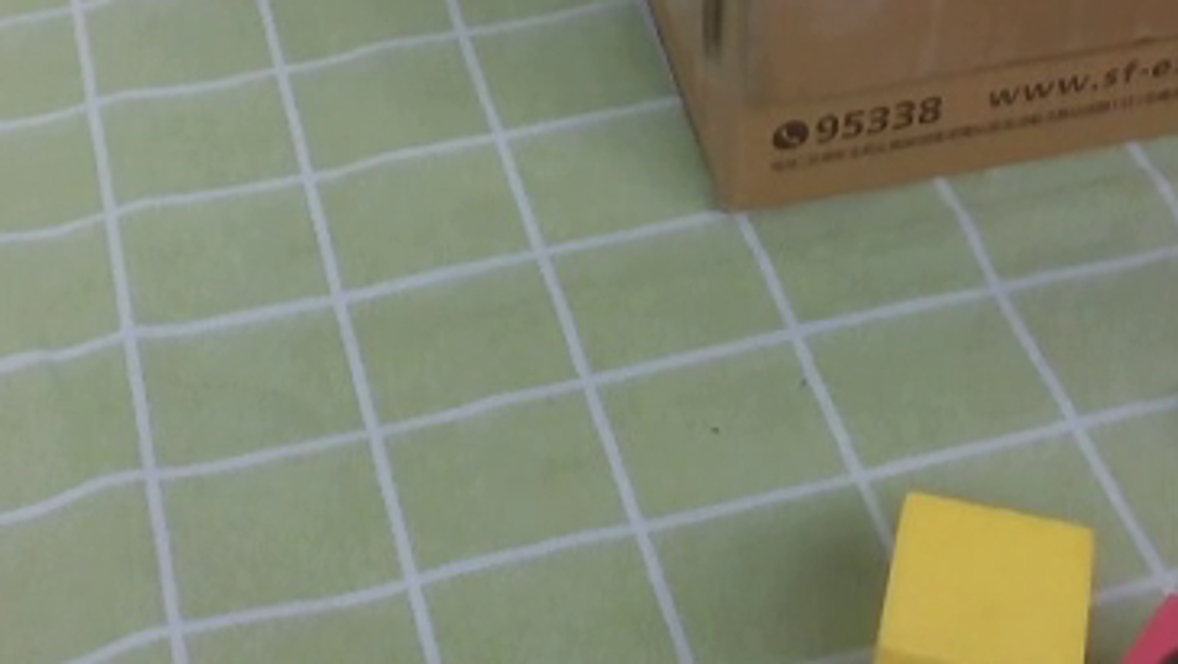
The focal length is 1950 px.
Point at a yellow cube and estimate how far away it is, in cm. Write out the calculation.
Pixel: (982, 623)
Endpoints: (880, 616), (1083, 662)
Span in the image = sqrt((1083 - 880)^2 + (662 - 616)^2) = 208 px
True span ≈ 3.7 cm
Distance = focal length * true span / span in the image = 1950 * 3.7 / 208 = 34.7 cm
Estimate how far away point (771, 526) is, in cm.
42.6
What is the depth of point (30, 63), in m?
0.537
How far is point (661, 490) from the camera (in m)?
0.434
